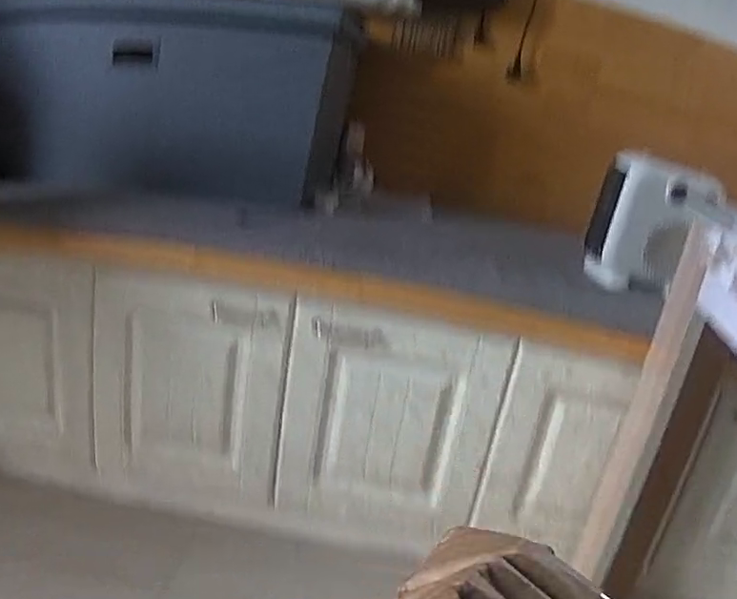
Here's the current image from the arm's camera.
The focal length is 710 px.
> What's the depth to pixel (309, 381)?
111.3 centimetres, roughly.
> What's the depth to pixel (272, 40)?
115.6 centimetres, roughly.
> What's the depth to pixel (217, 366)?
112.3 centimetres, roughly.
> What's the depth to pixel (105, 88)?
120.6 centimetres, roughly.
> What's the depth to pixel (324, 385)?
111.0 centimetres, roughly.
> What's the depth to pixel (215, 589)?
105.3 centimetres, roughly.
